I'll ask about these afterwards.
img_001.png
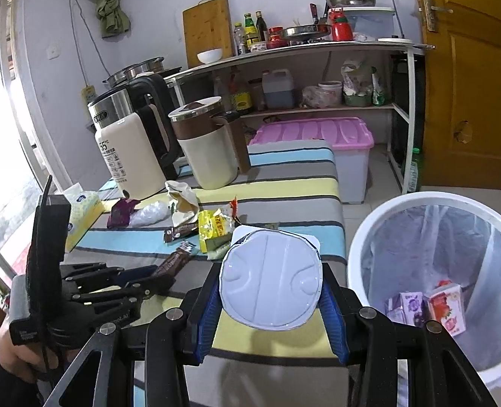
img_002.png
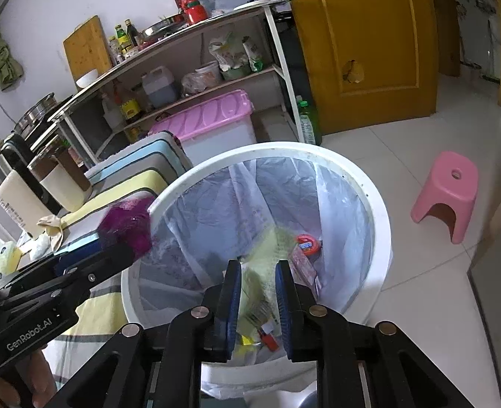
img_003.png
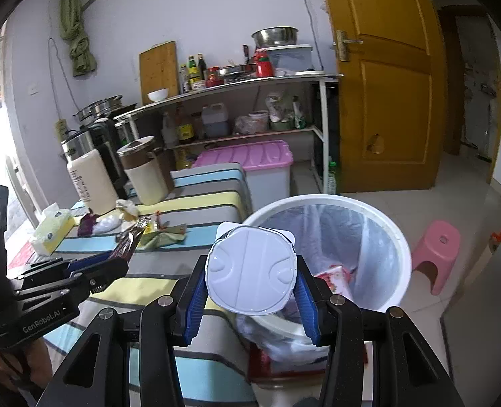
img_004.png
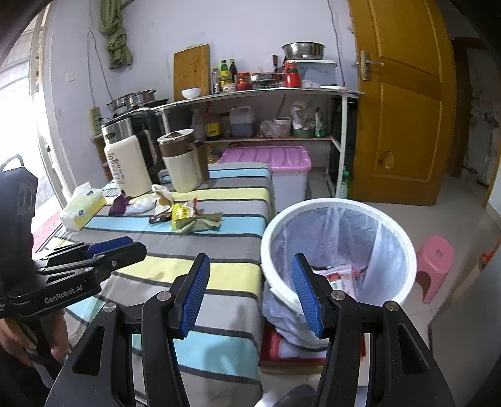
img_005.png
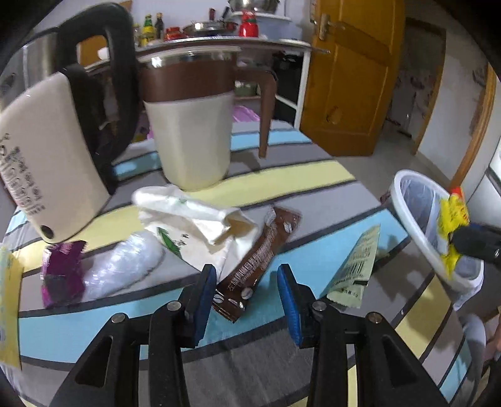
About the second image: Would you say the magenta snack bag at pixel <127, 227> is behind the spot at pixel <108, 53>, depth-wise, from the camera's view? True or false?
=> false
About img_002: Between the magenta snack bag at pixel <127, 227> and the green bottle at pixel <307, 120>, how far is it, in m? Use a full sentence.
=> Going straight from the green bottle at pixel <307, 120> to the magenta snack bag at pixel <127, 227> covers 0.993 metres.
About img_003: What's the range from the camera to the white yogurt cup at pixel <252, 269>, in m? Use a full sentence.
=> The white yogurt cup at pixel <252, 269> has a depth from the camera of 0.096 metres.
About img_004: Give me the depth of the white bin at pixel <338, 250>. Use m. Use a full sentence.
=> The distance between the lens and the white bin at pixel <338, 250> is 0.380 metres.
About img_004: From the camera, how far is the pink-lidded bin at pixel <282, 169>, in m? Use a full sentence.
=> The range from the camera to the pink-lidded bin at pixel <282, 169> is 0.959 metres.
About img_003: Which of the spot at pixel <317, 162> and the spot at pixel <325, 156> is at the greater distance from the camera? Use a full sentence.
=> Between the spot at pixel <317, 162> and the spot at pixel <325, 156>, the greater distance from the camera belongs to the spot at pixel <317, 162>.
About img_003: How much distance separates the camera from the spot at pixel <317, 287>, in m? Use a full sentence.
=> The camera is separated from the spot at pixel <317, 287> by 0.086 metres.
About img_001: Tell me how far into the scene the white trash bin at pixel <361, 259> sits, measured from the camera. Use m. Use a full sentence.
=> Measured from the camera, the white trash bin at pixel <361, 259> is 0.197 metres away.
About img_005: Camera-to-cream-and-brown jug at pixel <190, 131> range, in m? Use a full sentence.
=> From where the picture was taken, the cream-and-brown jug at pixel <190, 131> is about 0.141 metres away.
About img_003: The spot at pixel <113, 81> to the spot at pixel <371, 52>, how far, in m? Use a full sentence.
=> The distance of the spot at pixel <113, 81> from the spot at pixel <371, 52> is about 1.806 metres.
